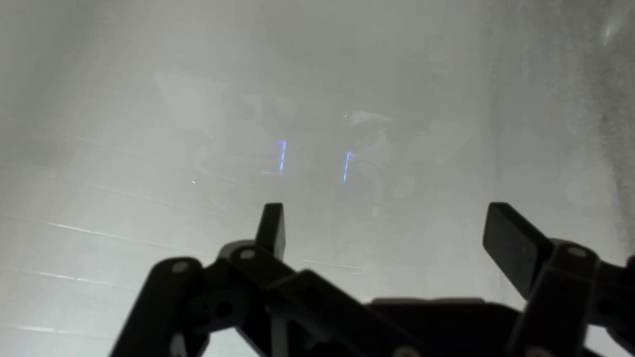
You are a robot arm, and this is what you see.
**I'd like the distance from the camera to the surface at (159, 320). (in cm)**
about 8.6 centimetres

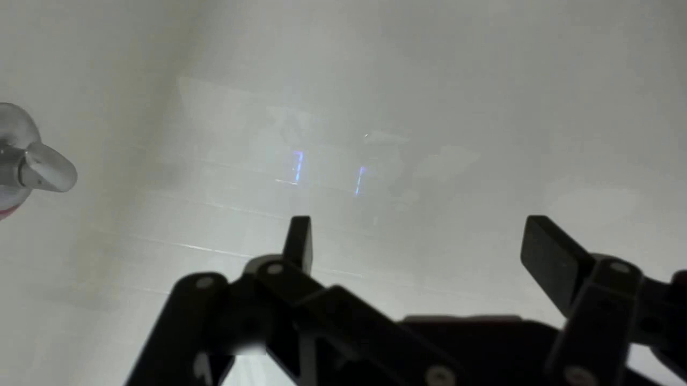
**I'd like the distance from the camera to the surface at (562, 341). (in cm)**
about 7.8 centimetres

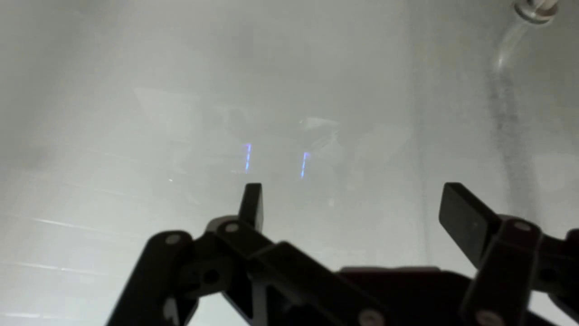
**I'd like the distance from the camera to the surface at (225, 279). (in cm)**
about 11.6 centimetres

